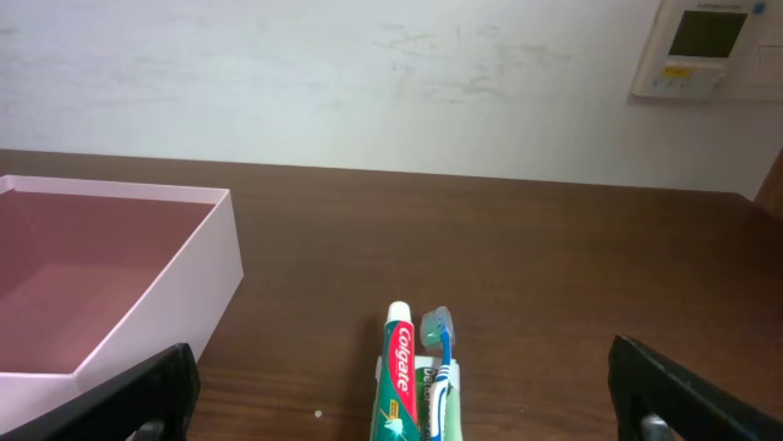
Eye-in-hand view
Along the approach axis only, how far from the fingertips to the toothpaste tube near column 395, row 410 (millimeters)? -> Approx. 83 mm
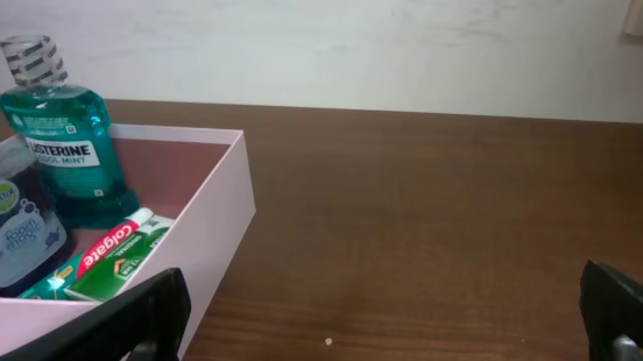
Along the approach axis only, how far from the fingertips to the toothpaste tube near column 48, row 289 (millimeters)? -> Approx. 129 mm
